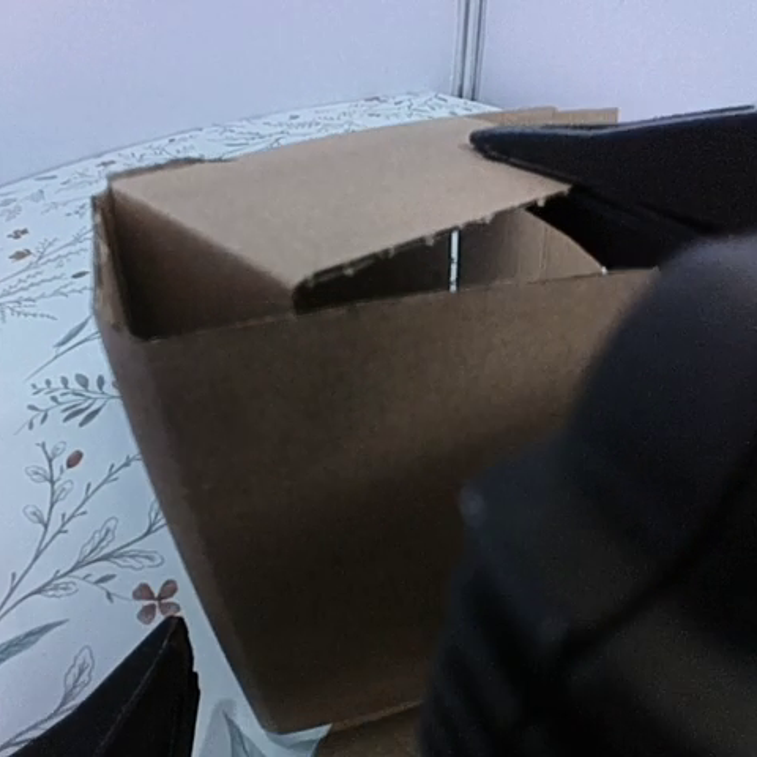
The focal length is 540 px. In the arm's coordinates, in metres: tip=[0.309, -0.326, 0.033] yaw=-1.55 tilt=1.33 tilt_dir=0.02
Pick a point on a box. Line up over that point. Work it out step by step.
Box: at (317, 395)
Spot straight below the gripper: (341, 647)
Error right in the image ≈ -0.003 m
Error up in the image ≈ 0.003 m
Image right, in the arm's axes = (cos(yaw), sin(yaw)) = (cos(-1.55), sin(-1.55)) = (0.021, -1.000)
Image up, in the arm's axes = (-sin(yaw), cos(yaw)) = (1.000, 0.021)
Move = error right × image right + error up × image up = -0.003 × (0.021, -1.000) + 0.003 × (1.000, 0.021) = (0.003, 0.003) m
New position = tip + move = (0.309, -0.326) + (0.003, 0.003) = (0.312, -0.323) m
Distance to move = √(0.003² + 0.003²) = 0.004 m
Lined up before the move (within 0.02 m)? 0.004 < 0.02, so yes
